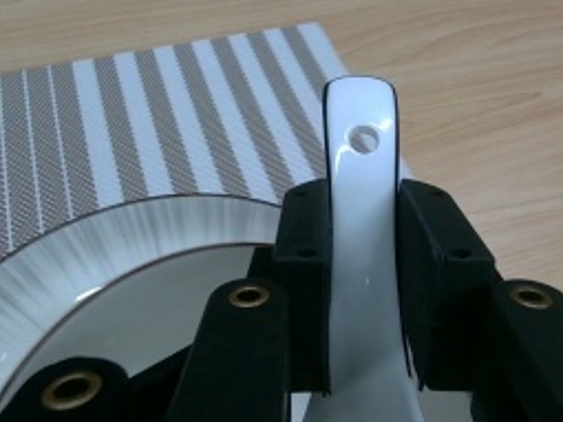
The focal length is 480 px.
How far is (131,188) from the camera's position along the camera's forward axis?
0.232 m

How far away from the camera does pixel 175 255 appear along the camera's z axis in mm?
194

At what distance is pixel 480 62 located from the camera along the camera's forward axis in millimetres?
298

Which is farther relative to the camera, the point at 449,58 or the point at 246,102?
the point at 449,58

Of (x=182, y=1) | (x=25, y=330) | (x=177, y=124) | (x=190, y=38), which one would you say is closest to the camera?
(x=25, y=330)

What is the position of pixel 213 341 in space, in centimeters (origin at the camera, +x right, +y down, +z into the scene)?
(-0.9, 1.7, 6.4)

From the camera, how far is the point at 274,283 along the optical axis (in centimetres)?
7.5

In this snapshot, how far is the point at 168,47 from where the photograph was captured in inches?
11.39

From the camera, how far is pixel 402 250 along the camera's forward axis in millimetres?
92

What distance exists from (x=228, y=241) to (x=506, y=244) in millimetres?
134

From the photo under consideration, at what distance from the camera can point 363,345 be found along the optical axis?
9.0 cm

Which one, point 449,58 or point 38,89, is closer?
point 38,89

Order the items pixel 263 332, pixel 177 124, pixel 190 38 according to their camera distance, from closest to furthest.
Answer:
pixel 263 332
pixel 177 124
pixel 190 38

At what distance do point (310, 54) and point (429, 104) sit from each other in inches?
3.12

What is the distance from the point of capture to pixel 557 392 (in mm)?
52

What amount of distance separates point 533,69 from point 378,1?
0.376 ft

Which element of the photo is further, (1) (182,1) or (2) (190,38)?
(1) (182,1)

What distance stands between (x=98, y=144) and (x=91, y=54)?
71mm

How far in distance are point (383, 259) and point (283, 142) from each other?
165 millimetres

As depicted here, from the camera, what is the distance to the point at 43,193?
0.229 metres

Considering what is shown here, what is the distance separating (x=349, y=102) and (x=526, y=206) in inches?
6.82

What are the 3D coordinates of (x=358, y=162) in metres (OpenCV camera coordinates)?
(0.016, -0.010, 0.100)

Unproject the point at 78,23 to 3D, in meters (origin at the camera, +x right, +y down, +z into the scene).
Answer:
(-0.124, -0.115, 0.299)
